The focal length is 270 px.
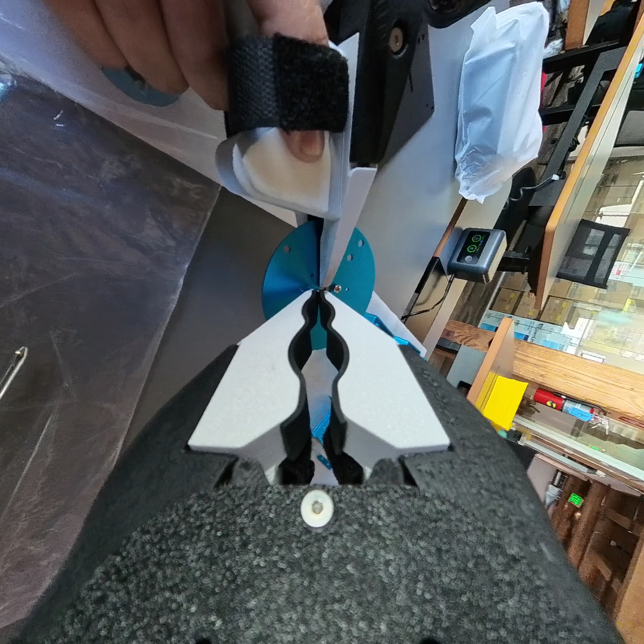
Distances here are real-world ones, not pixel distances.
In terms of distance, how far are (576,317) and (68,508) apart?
4494mm

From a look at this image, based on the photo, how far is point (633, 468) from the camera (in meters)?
4.080

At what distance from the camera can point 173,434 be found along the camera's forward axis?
0.219 ft

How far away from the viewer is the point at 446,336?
8.023 ft

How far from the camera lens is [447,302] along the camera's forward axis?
48.9 cm

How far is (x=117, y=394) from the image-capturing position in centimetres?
15.7

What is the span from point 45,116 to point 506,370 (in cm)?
160.0

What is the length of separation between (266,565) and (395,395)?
0.049m

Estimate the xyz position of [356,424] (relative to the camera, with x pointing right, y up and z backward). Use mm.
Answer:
(9, -26, -69)

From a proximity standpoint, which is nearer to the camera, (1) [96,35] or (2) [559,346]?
(1) [96,35]

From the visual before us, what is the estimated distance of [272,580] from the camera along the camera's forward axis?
0.041m

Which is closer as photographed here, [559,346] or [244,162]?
[244,162]

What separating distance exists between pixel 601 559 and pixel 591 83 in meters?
7.722

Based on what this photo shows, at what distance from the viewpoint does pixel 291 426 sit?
2.75 inches

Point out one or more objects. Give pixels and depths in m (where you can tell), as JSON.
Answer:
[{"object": "dark table", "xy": [87, 261], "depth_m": 0.130}, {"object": "small screw", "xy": [336, 287]}, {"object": "black strap", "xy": [289, 87], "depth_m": 0.081}]

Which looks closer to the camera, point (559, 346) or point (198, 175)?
point (198, 175)

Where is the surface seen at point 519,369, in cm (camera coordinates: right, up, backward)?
(150.4, -35.9, -205.6)

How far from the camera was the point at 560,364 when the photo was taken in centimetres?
193.1
